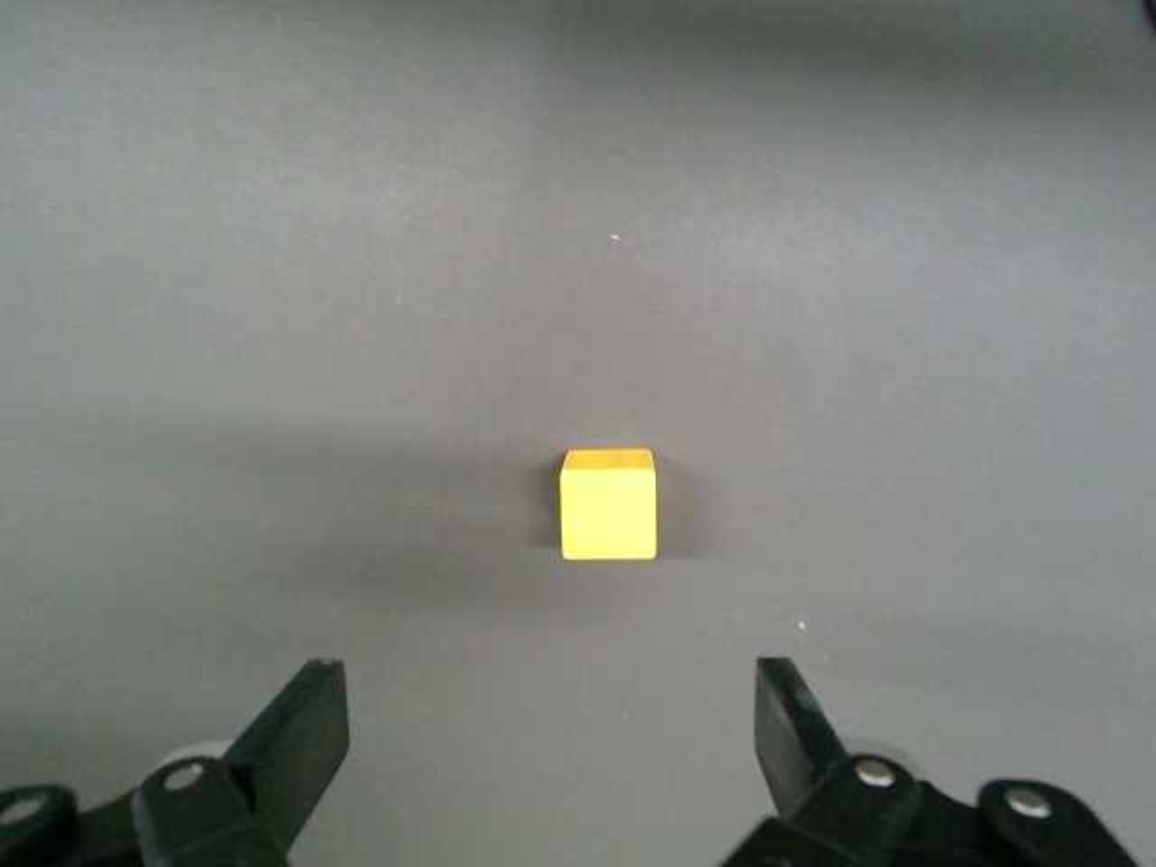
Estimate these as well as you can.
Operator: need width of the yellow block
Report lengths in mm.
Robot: 50 mm
